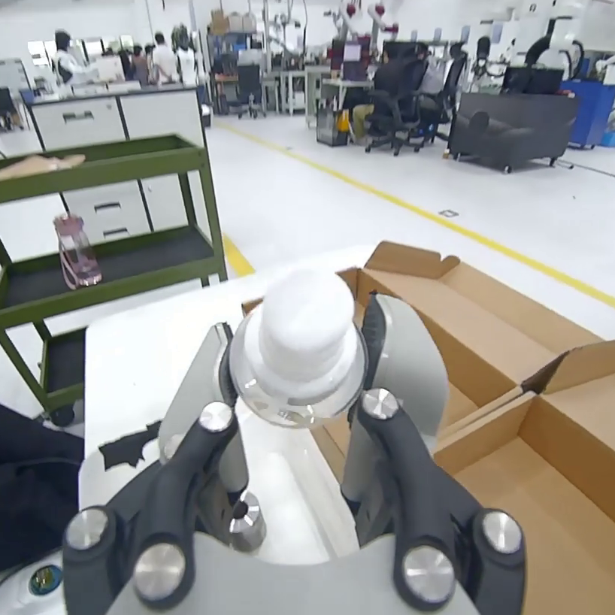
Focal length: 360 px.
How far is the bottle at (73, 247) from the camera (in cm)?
97.8
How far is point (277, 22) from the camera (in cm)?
538.2
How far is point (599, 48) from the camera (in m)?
4.446
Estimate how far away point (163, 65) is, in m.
4.216
